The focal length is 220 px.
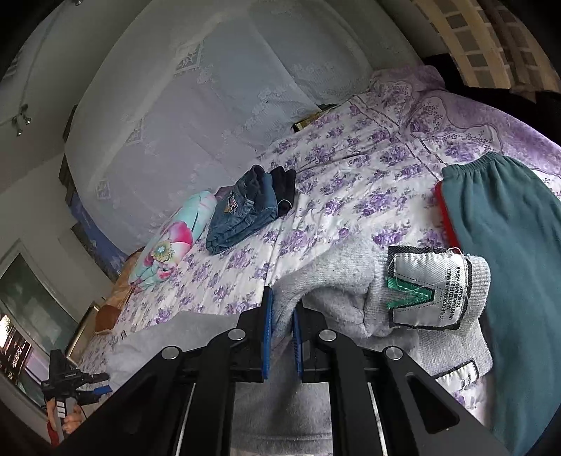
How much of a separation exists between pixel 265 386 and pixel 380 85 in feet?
2.432

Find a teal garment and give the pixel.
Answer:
(508, 246)

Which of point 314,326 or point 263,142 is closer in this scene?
point 314,326

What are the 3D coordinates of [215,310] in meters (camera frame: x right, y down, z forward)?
(-0.122, 0.137, 0.376)

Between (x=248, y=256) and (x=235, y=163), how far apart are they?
496 millimetres

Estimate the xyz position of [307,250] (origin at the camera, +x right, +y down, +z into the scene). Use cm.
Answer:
(4.3, 2.3, 35.0)

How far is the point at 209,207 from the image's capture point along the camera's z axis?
87.1cm

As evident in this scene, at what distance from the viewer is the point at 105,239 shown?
1259 mm

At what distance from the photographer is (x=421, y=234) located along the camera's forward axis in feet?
0.723

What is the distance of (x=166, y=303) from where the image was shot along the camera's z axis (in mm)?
508

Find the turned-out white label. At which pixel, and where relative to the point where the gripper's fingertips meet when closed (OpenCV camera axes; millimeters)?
(427,288), offset (84, -6, -26)

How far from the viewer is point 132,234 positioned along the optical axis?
1130 mm

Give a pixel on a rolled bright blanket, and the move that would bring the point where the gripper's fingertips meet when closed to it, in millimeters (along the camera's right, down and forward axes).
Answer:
[175, 238], offset (-376, -30, 579)

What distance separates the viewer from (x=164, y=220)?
104.5 cm

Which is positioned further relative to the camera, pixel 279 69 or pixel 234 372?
pixel 279 69

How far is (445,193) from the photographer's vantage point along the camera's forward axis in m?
0.194

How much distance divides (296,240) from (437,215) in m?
0.241

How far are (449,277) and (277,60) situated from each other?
29.00 inches

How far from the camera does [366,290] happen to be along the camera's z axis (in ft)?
0.367

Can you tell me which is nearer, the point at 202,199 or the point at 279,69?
the point at 279,69
